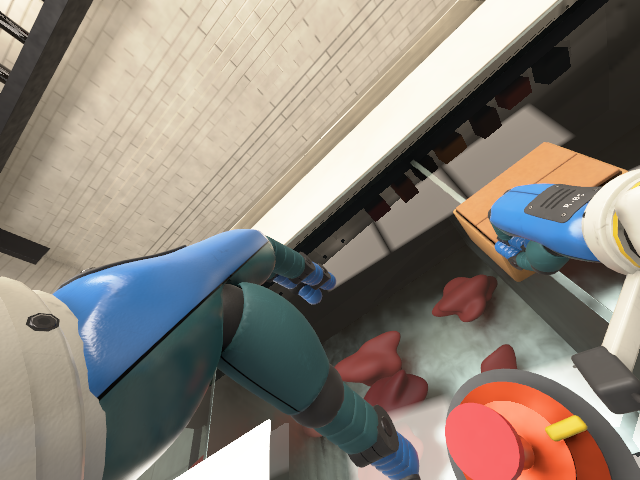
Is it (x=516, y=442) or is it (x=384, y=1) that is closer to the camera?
(x=516, y=442)

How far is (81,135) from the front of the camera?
88.17 inches

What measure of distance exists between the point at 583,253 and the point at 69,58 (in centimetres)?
299.8

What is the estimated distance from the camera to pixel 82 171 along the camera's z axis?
2.41 metres

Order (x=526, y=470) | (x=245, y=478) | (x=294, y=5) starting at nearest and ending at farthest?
(x=526, y=470) < (x=245, y=478) < (x=294, y=5)

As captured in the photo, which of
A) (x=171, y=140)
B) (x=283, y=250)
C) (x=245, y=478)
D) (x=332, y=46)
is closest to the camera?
(x=283, y=250)

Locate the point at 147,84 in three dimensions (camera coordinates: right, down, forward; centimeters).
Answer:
(-138.5, -124.9, 212.1)

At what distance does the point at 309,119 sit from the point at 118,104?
1591 millimetres

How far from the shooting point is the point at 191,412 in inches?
2.48

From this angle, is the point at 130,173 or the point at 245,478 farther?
the point at 130,173

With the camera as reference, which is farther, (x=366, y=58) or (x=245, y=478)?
(x=366, y=58)

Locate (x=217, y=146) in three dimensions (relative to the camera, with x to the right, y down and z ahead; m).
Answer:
(-0.972, -0.886, 2.504)

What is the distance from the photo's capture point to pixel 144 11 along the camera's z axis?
187.2 cm

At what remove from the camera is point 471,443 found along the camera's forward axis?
0.18 metres

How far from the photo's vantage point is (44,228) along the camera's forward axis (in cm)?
264.7

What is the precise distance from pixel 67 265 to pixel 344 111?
3599mm

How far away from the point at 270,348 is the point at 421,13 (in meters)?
2.98

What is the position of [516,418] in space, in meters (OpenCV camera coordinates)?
(0.180, 0.163, 0.242)

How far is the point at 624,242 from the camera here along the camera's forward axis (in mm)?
147

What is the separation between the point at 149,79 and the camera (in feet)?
6.90

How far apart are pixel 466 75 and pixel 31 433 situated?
822mm

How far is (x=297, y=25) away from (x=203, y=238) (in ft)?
7.46

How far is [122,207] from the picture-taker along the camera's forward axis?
2.67m
